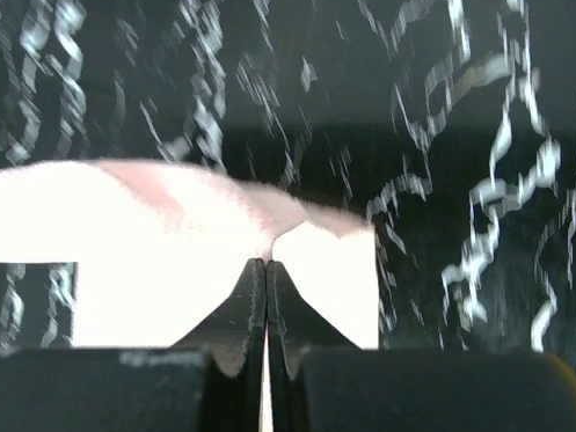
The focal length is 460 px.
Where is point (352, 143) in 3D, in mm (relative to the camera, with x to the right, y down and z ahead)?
(43, -49, 303)

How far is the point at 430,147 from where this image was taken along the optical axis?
0.288 meters

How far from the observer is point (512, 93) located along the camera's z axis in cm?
27.3

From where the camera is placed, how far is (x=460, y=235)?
0.282 m

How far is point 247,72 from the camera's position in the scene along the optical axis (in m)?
0.327

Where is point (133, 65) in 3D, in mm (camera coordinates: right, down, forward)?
(-124, -121, 358)

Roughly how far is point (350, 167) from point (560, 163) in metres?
0.122

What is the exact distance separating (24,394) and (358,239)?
0.910 feet

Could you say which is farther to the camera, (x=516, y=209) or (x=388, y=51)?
(x=388, y=51)

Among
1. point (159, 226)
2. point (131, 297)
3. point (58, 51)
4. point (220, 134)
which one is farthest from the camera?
point (58, 51)

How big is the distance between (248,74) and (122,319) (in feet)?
0.706

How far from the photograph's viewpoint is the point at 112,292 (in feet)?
1.190

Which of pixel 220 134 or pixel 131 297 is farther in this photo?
pixel 131 297

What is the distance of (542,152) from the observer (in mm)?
268

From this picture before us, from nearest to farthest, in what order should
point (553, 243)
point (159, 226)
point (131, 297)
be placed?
point (159, 226)
point (553, 243)
point (131, 297)

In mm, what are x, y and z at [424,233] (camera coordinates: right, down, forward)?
(86, 11, 288)

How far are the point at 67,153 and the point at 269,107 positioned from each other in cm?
18.5

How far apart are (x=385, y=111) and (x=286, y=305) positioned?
22.3cm

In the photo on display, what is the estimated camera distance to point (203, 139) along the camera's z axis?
13.30 inches

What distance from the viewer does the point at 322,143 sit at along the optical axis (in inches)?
12.19

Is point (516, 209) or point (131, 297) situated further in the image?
point (131, 297)

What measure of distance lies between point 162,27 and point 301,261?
0.699ft

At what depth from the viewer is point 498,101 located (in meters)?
0.276
